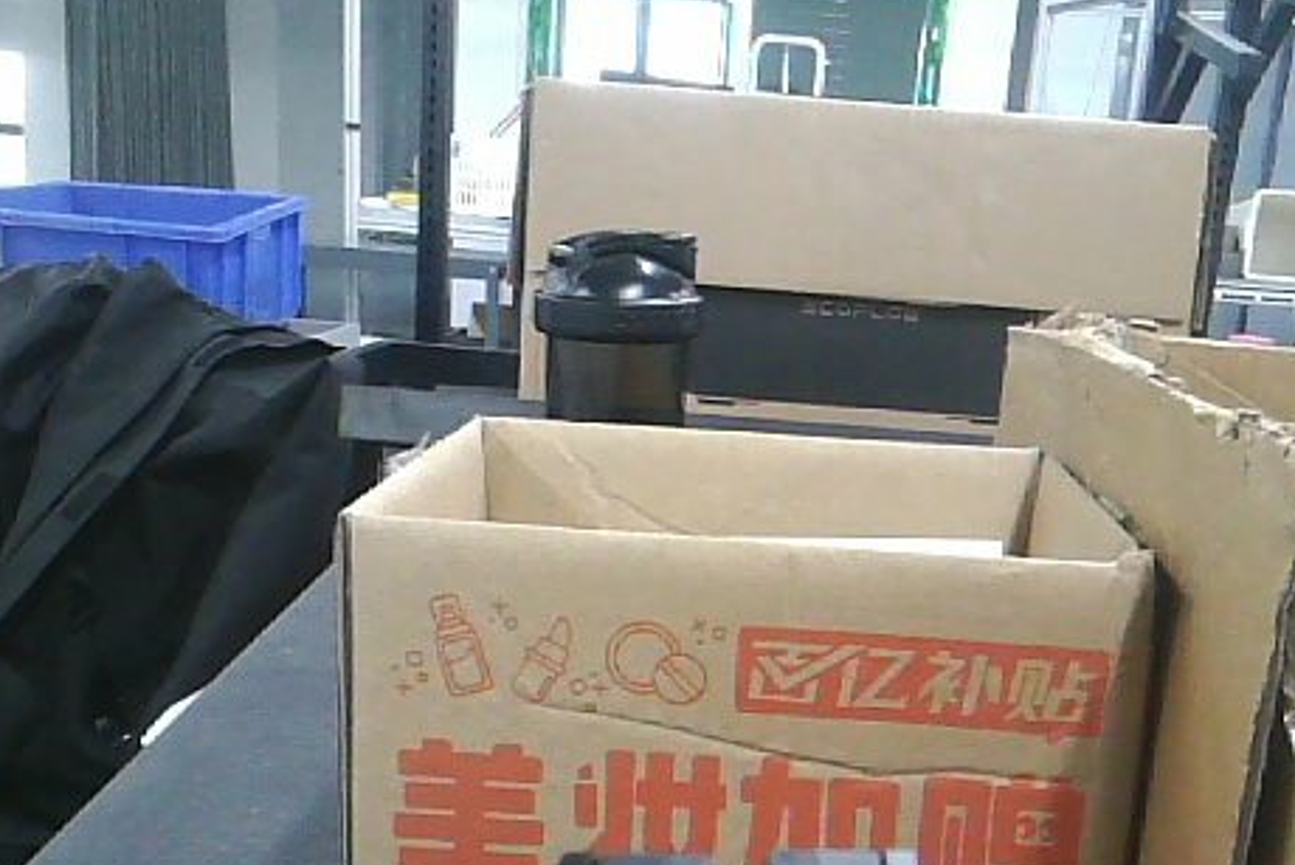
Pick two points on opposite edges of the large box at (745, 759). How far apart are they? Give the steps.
True span ≈ 19.0 cm
Edges: (348, 734), (1132, 784)
Span in the image = sqrt((1132 - 348)^2 + (784 - 734)^2) = 786 px
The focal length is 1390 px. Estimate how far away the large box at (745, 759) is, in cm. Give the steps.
Depth = focal length * true span / span in the image = 1390 * 19.0 / 786 = 33.6 cm
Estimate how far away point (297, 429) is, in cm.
113.2
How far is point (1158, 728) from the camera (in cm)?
31.7
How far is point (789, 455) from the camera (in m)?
0.477
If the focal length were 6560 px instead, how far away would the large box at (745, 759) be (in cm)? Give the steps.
Depth = focal length * true span / span in the image = 6560 * 19.0 / 786 = 158.6 cm
